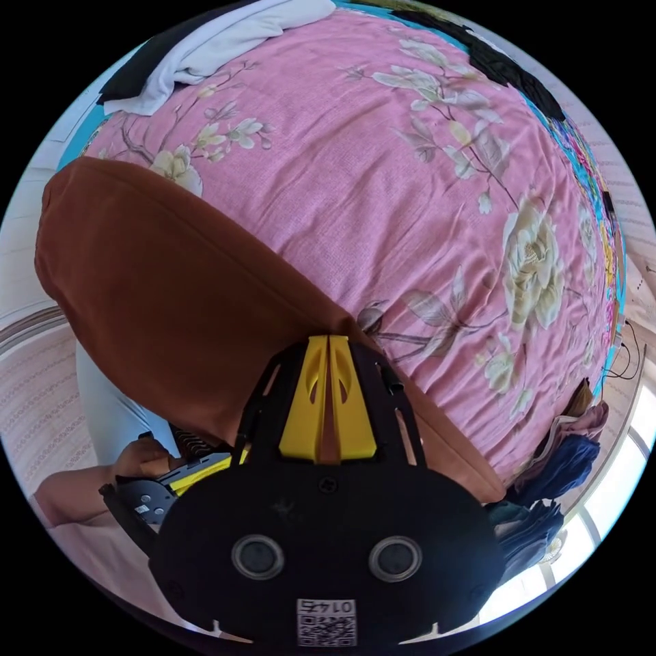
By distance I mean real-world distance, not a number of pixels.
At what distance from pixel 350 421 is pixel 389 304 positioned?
94mm

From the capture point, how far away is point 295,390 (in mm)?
80

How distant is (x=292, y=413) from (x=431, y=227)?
6.18 inches

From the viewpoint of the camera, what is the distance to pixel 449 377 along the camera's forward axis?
0.15 metres

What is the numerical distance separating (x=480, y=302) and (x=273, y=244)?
173 millimetres

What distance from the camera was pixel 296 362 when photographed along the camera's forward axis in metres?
0.09

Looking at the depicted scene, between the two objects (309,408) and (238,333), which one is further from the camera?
(238,333)

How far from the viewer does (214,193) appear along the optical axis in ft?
0.34

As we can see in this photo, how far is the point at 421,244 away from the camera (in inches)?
4.92

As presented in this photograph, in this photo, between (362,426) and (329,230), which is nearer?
(362,426)

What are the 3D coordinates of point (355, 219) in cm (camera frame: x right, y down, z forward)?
(1.8, -8.1, 11.9)

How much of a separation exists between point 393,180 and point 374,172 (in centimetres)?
1.5

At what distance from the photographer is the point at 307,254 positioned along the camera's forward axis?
4.87 inches

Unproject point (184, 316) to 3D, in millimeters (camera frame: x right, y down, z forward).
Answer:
(-113, -14, 121)

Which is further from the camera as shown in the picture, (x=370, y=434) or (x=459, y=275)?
(x=459, y=275)

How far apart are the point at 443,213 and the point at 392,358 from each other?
127 millimetres

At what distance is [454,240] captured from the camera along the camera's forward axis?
0.408 feet

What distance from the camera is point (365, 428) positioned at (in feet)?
0.21

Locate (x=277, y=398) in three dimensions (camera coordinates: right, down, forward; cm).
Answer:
(-2.2, 2.7, 7.6)

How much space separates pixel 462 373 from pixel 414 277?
10.1cm

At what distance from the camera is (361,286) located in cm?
13.1
